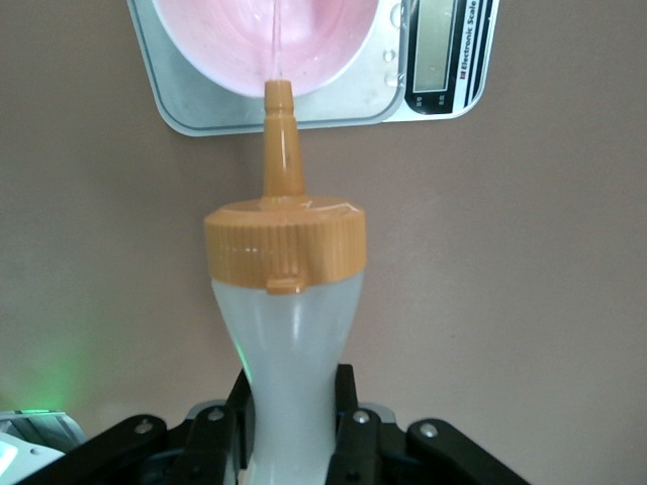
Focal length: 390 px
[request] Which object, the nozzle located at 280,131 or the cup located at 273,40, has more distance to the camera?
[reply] Between the nozzle located at 280,131 and the cup located at 273,40, the object deeper in the scene is the cup.
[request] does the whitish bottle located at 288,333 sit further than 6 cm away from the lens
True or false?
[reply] True
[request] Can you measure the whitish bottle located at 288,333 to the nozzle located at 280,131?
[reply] Straight-line distance, the whitish bottle located at 288,333 to the nozzle located at 280,131: 5.8 cm.
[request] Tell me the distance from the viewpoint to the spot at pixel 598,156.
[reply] The distance from the camera to the spot at pixel 598,156 is 29.5 cm.
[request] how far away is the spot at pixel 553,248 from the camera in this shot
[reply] The distance from the camera to the spot at pixel 553,248 is 34.2 cm.
